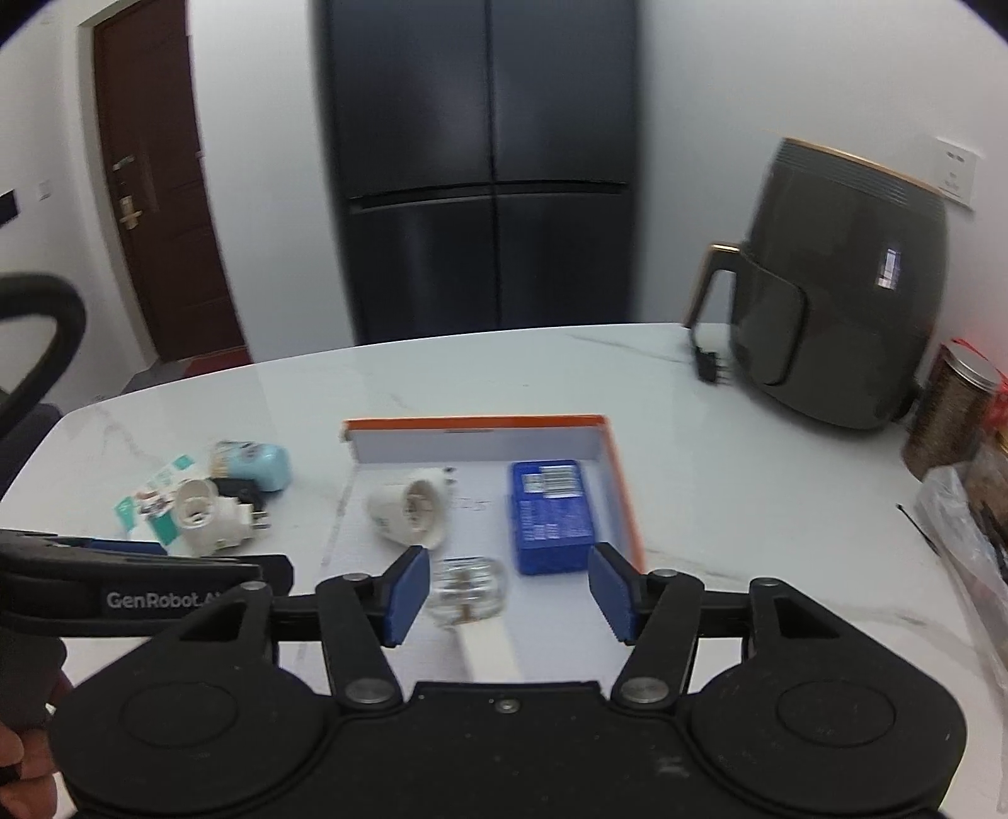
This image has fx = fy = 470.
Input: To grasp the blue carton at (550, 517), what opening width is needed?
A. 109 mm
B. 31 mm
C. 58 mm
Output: C.
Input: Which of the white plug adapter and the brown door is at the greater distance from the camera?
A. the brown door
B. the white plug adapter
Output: A.
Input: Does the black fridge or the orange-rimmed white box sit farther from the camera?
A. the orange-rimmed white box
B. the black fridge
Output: B.
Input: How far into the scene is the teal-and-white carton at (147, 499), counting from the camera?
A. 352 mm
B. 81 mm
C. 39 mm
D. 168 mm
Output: A.
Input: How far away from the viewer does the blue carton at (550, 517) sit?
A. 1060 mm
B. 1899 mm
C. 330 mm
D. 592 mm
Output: C.
